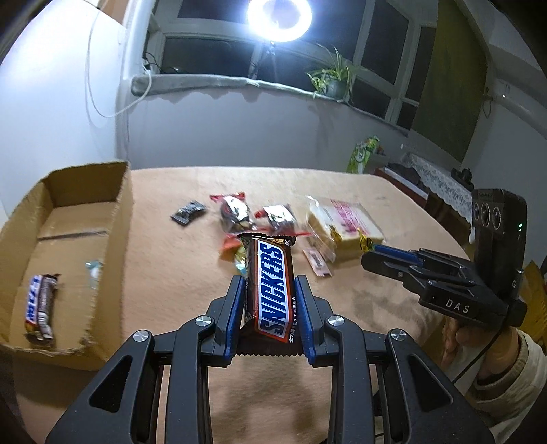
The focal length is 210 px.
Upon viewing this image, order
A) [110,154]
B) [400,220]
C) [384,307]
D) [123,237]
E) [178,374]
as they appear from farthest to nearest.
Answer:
1. [110,154]
2. [400,220]
3. [384,307]
4. [123,237]
5. [178,374]

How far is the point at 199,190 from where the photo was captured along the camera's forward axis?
0.33 metres

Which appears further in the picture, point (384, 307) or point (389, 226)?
point (389, 226)

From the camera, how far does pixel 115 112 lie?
1.612ft

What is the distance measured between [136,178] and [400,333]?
41.0 cm

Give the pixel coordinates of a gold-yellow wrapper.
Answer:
(365, 243)

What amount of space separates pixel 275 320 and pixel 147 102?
31.38 inches

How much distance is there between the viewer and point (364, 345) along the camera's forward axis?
0.06 m

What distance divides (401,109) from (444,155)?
0.81 metres

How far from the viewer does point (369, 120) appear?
3.092 ft

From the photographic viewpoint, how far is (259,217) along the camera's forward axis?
0.923 feet

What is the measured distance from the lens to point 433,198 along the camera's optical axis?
1247 millimetres

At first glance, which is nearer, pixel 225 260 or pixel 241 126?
pixel 225 260

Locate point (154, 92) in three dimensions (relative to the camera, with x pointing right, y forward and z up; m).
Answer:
(-0.401, 0.541, 0.473)

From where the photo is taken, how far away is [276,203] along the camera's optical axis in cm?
34.3

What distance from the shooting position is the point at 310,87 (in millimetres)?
787

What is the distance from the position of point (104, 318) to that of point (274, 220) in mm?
206

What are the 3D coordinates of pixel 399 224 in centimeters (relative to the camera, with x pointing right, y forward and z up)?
(27.7, 38.9, 0.7)
